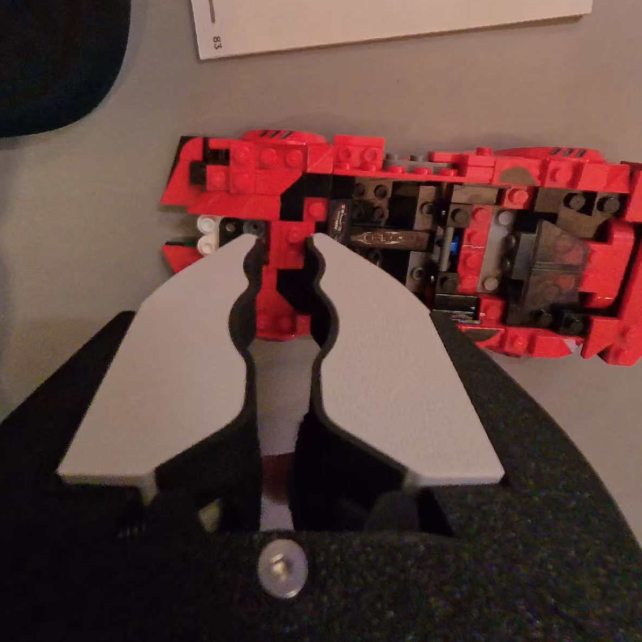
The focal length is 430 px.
[request] Depth to pixel (x=404, y=223), please. (Unit: metres)
[reply] 0.16m
[request] Depth to pixel (x=506, y=455), please. (Unit: metres)
[reply] 0.07m
[request] Depth to pixel (x=32, y=45), please. (Unit: metres)
[reply] 0.12m
[request] Depth to the red brick @ (x=291, y=255), please. (Unit: metres)
[reply] 0.14m
[request] Depth to pixel (x=437, y=416), please. (Unit: metres)
[reply] 0.08m
[request] Depth to pixel (x=250, y=156), please. (Unit: metres)
[reply] 0.13m
[request] need distance pixel (x=404, y=223) to the red brick @ (x=291, y=255)
(Unit: metres)
[reply] 0.05m
[request] distance from camera to pixel (x=589, y=275)? (Unit: metres)
[reply] 0.14m
